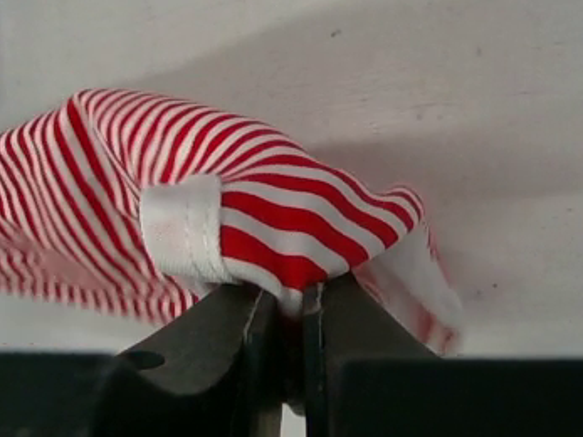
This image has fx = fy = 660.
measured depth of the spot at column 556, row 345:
31.2 centimetres
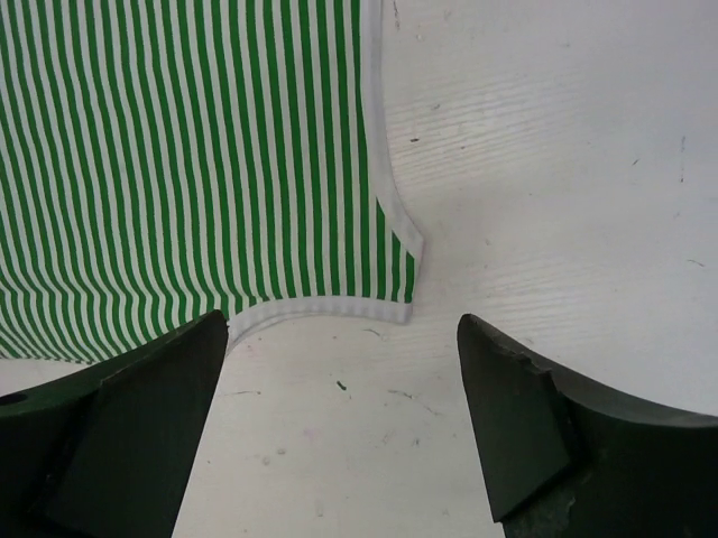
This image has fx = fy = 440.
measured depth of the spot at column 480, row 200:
25.7 centimetres
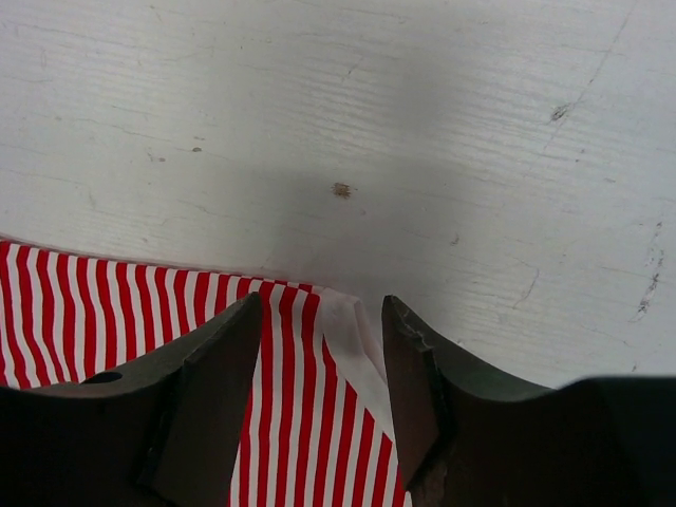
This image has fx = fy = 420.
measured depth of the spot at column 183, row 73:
14.2 centimetres
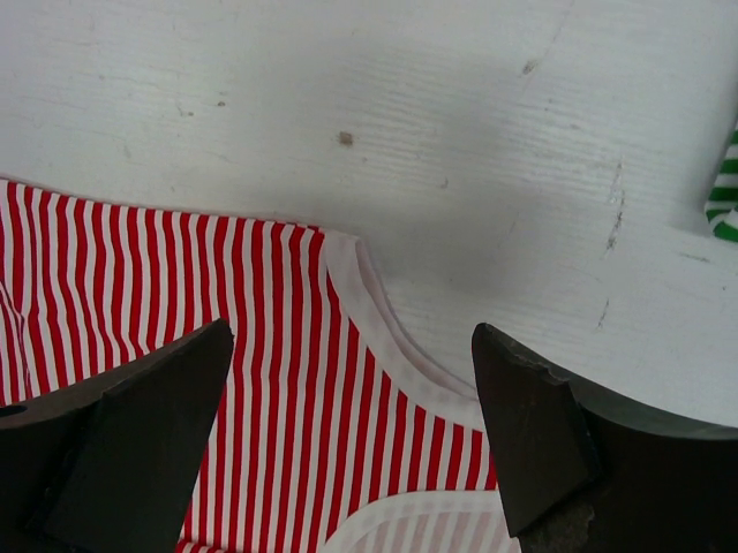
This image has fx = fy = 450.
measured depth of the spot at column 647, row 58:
15.6 centimetres
